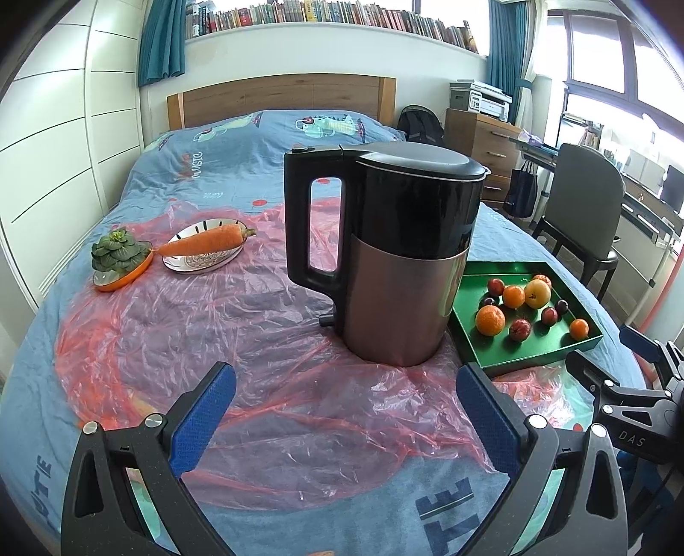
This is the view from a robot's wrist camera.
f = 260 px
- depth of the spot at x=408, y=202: 192 millimetres
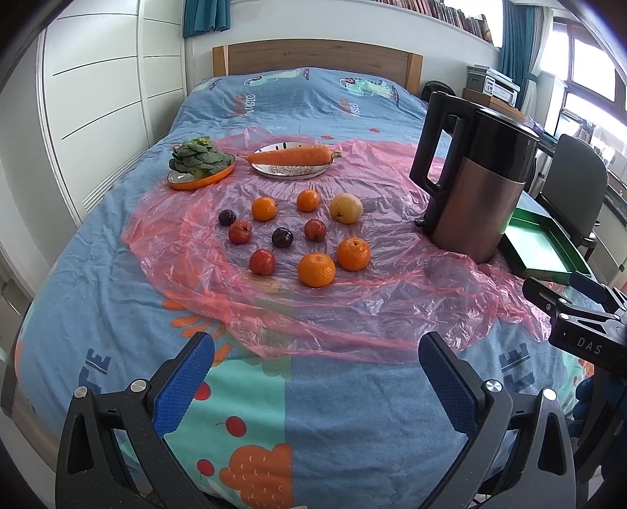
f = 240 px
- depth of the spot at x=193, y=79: 1292 millimetres
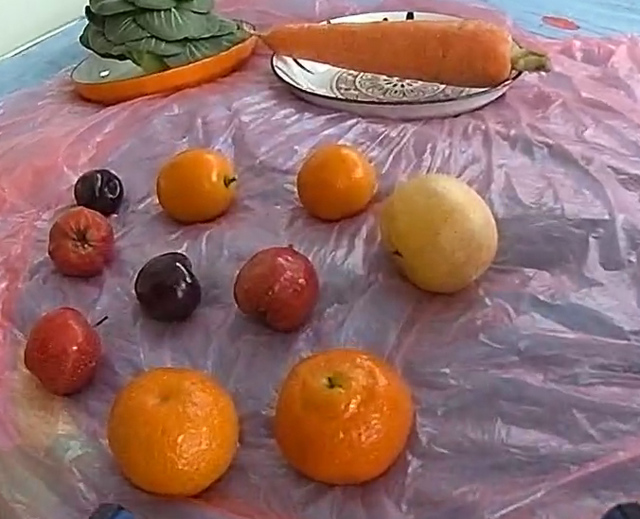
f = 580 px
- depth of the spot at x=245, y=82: 438 millimetres
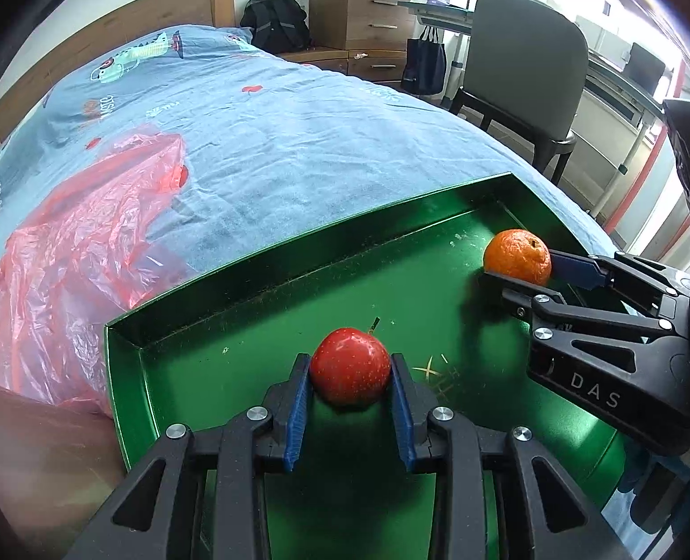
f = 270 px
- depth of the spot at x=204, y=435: 66 millimetres
